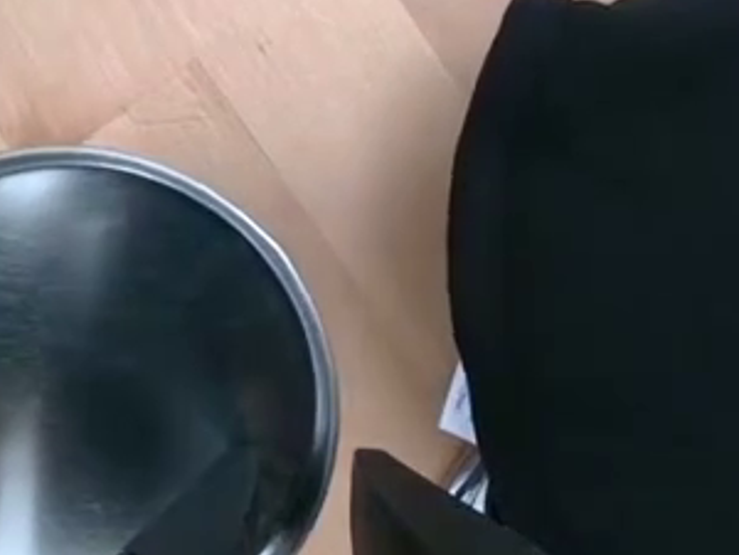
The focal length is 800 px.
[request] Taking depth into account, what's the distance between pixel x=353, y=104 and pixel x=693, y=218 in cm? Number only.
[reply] 7.8
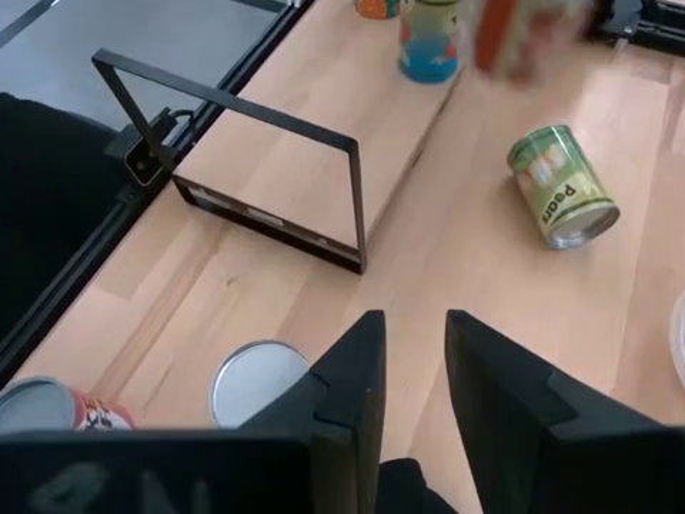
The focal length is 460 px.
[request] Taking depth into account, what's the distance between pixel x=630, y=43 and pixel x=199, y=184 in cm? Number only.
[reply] 55.6
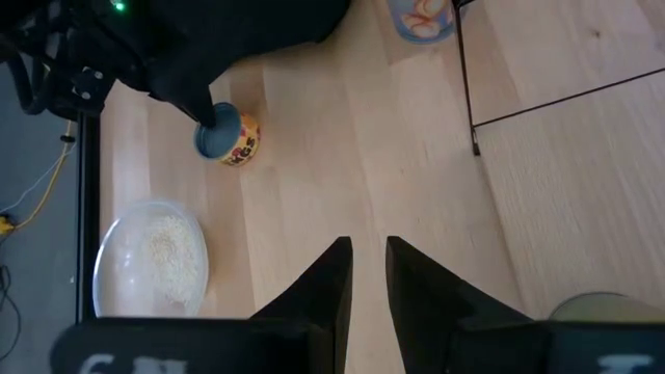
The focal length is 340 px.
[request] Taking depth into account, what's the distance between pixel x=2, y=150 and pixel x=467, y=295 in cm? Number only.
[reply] 83.0
